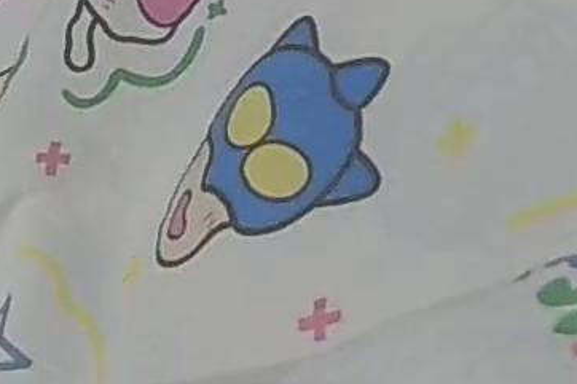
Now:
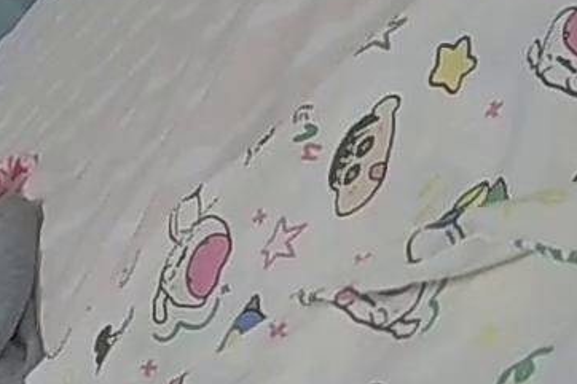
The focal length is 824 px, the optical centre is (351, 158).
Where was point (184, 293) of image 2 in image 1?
[130, 16]
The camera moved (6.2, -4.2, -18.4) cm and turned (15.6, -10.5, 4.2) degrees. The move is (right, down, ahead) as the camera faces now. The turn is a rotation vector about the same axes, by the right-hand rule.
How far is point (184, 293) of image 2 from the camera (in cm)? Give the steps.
Match in image 1: (130, 16)
Lens distortion: too large to triangulate
Depth ≈ 38.8 cm
